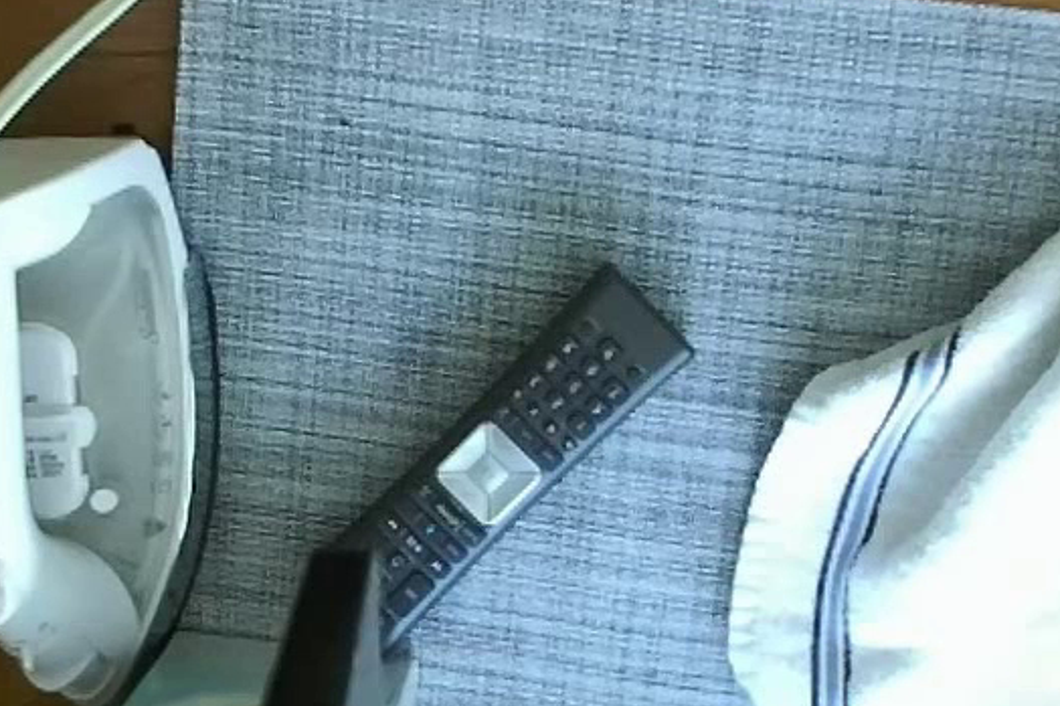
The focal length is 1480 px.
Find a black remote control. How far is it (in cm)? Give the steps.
Position in the image: (603, 355)
Edges: (461, 416), (541, 497)
Size in pixels = sqrt((541 - 461)^2 + (497 - 416)^2) = 114 px
Physical size ≈ 4.7 cm
Distance from the camera = focal length * physical size / size in pixels = 1480 * 4.7 / 114 = 61.0 cm
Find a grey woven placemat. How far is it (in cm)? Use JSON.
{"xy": [478, 122], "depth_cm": 61.0}
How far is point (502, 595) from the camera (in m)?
0.65
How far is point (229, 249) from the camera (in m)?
0.63
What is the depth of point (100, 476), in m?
0.60
